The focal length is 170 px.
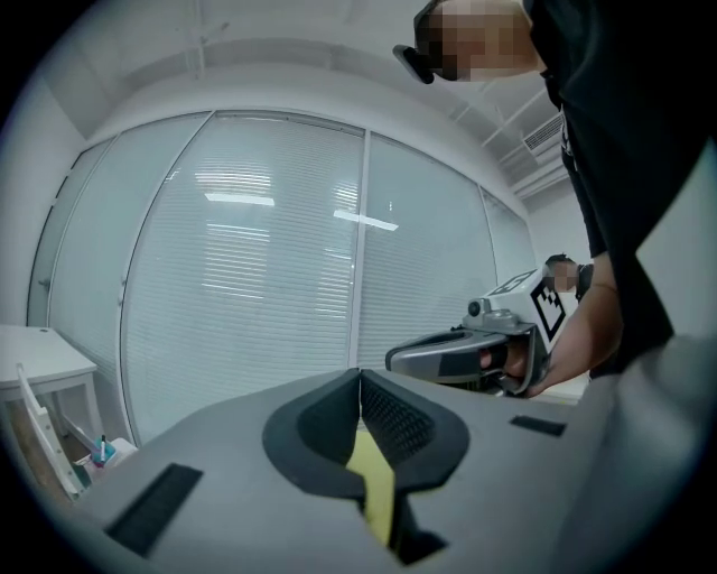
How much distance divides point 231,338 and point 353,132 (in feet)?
4.56

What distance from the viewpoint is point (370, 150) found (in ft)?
3.06

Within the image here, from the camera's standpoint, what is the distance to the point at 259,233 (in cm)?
65.3

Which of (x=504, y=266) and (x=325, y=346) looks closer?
(x=325, y=346)

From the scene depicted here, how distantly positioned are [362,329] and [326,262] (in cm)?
33.2

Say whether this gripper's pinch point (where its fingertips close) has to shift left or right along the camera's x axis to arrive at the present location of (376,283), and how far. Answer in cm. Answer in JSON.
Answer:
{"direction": "right", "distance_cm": 7.8}

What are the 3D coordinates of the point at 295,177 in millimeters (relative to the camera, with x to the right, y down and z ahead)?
(-322, -553, 741)

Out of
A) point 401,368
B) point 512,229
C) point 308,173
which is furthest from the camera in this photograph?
point 512,229

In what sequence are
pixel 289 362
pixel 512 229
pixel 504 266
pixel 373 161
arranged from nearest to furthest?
1. pixel 289 362
2. pixel 373 161
3. pixel 504 266
4. pixel 512 229

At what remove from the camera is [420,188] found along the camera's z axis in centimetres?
99.8

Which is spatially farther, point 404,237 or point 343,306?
point 404,237

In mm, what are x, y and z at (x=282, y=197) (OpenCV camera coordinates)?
(-359, -421, 707)

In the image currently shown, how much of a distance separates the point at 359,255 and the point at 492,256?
3.715 feet

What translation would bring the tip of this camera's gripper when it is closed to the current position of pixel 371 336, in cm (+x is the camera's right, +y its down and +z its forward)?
(4.9, 17.3, 62.7)

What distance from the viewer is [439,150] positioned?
1189 mm

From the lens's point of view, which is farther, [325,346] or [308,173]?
[308,173]

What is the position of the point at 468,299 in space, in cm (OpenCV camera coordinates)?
(70.4, 8.6, 96.6)

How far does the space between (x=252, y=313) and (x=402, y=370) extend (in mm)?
658

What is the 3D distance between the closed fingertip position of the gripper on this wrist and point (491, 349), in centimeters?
11.0

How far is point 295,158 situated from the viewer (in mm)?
756

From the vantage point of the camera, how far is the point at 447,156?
1.21m

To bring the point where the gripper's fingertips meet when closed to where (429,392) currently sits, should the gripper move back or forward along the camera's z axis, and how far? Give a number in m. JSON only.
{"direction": "back", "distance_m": 0.040}

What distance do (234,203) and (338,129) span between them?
844mm

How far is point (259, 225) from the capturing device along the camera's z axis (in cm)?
65.7

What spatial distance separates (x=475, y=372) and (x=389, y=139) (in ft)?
4.82

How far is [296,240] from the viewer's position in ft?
2.30

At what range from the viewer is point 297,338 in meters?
0.64
